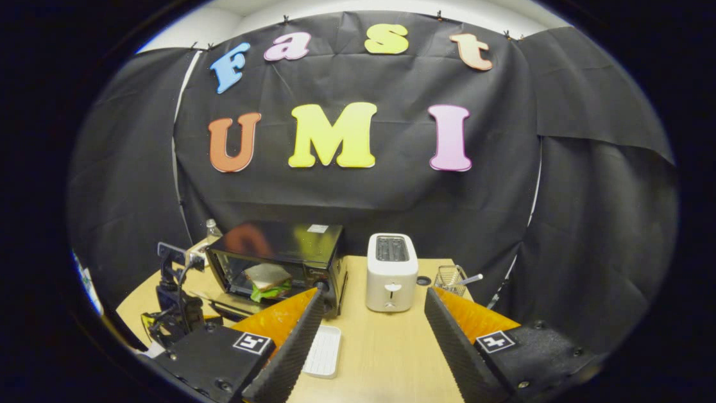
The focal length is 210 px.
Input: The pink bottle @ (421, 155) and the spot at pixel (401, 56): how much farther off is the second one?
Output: There isn't a pink bottle in this view.
Input: Find the depth of the spot at pixel (455, 204).
Output: Measured from the camera, the spot at pixel (455, 204) is 75.3 cm away.
Input: Point to the sandwich.
Output: (267, 280)
